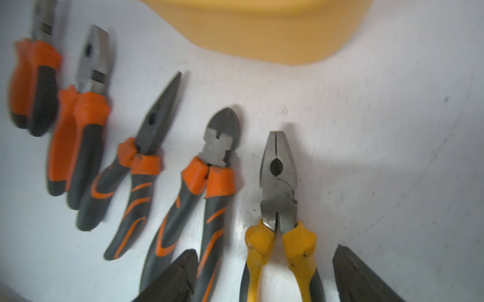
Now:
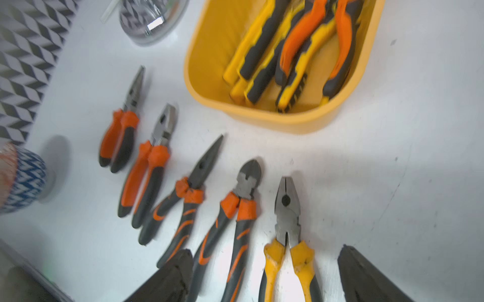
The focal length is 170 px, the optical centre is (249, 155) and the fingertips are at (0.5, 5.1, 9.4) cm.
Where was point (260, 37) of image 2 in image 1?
out of view
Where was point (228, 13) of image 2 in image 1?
out of view
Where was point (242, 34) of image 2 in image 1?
out of view
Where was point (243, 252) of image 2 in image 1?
[217, 241]
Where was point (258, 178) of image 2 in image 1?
[236, 135]
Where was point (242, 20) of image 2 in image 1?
out of view
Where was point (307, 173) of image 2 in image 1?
[308, 126]
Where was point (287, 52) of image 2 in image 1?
out of view
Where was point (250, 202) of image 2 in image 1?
[224, 171]
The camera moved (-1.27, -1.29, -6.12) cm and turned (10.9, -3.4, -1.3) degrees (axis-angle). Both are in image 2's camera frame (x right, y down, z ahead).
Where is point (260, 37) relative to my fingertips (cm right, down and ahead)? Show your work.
Same point in image 1: out of view, so can't triangulate
Depth ≈ 19.9 cm
Right of the camera ≈ 1.2 cm
Down from the camera ≈ -13.0 cm
From the fingertips = (right, down, depth) - fingertips = (1.2, -13.0, 19.9) - (0.5, 5.1, 9.4) = (0.7, -18.1, 10.5) cm
If I closed now, would that point be between the fingertips? no
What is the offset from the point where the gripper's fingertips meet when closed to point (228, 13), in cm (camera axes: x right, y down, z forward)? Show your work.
Same point in image 1: out of view, so can't triangulate
Depth ≈ 20.9 cm
Right of the camera ≈ -2.6 cm
Down from the camera ≈ -16.4 cm
From the fingertips = (right, down, depth) - fingertips = (-2.6, -16.4, 20.9) - (0.5, 5.1, 9.4) = (-3.1, -21.5, 11.5) cm
If I closed now, would that point be between the fingertips? no
